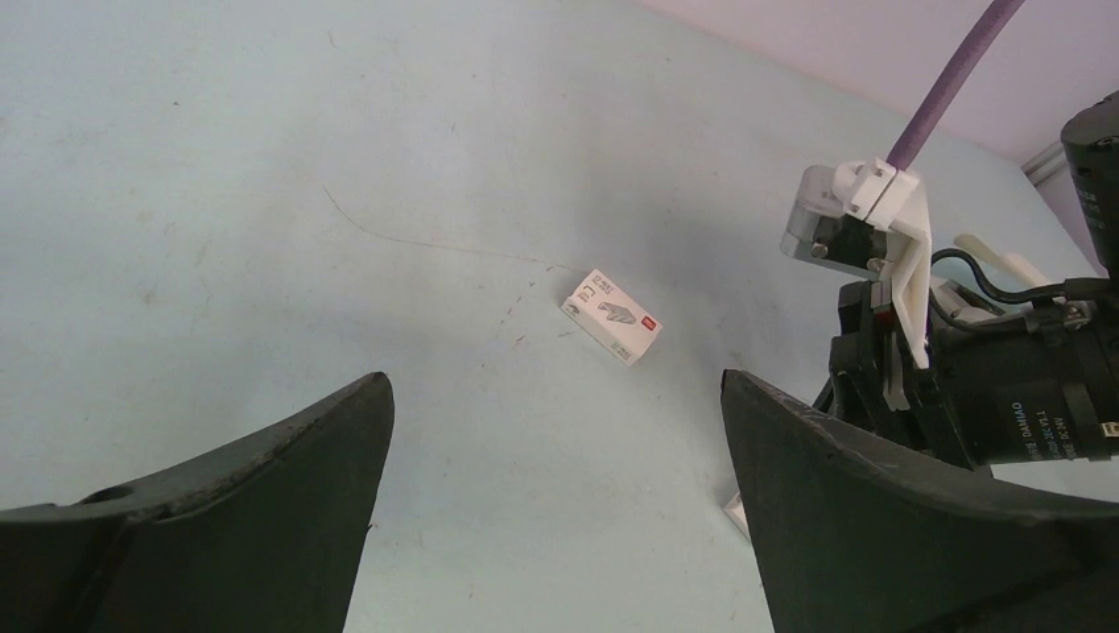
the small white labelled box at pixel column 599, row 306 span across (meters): 0.03
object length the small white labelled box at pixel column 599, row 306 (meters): 0.05
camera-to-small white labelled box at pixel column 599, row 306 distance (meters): 0.33
